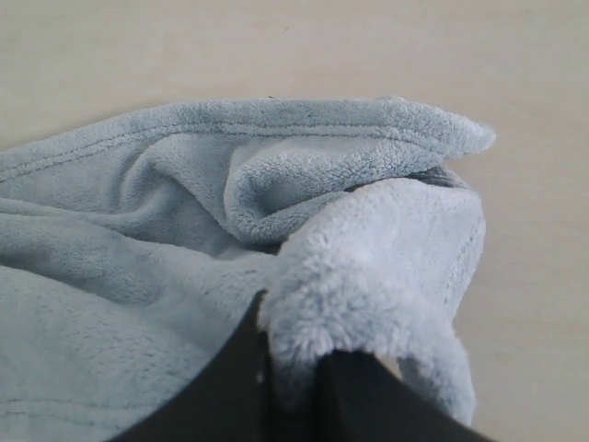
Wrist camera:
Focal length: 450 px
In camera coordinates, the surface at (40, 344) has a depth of 22.0 cm.
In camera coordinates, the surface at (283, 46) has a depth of 35.7 cm.
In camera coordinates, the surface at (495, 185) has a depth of 29.7 cm.
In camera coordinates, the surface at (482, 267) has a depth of 28.4 cm.
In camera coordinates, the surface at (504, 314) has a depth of 27.4 cm.
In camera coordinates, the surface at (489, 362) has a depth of 26.7 cm.
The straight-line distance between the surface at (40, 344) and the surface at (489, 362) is 24.2 cm.
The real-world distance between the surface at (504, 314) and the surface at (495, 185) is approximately 8.2 cm.
